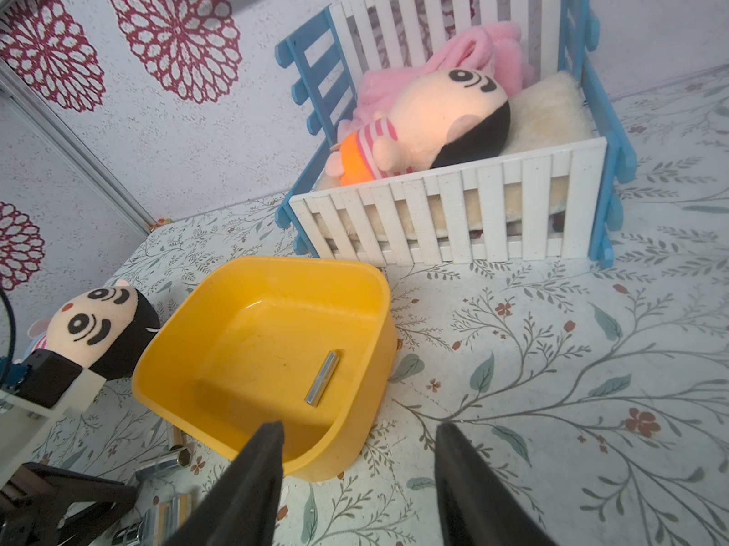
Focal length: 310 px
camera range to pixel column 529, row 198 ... 249 mm
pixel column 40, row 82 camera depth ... 581 mm
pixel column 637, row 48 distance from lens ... 417 mm
